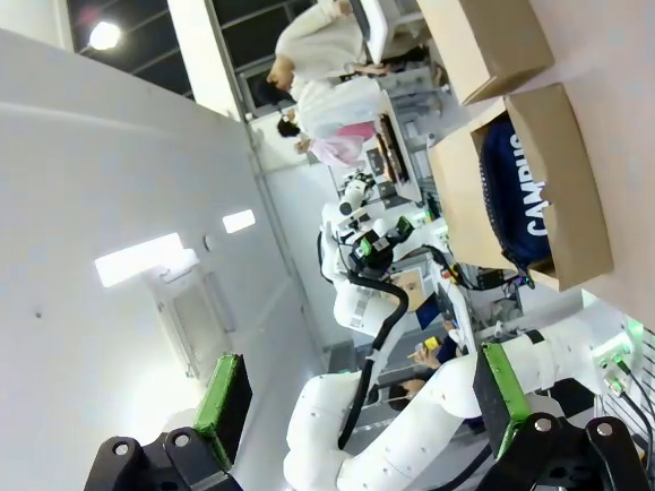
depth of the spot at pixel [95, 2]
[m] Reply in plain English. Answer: I'd say 4.23 meters.
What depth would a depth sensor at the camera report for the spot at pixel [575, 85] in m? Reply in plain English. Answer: The spot at pixel [575, 85] sits about 0.39 meters away.
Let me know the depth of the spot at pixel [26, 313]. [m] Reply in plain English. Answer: It's roughly 1.46 meters from the lens.
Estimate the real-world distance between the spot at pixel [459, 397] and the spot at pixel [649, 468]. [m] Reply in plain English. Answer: Just about 0.47 meters.
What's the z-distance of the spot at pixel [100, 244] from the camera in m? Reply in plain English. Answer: Roughly 2.17 meters from the viewpoint.
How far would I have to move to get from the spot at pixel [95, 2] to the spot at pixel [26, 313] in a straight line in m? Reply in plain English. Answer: Around 4.85 meters.
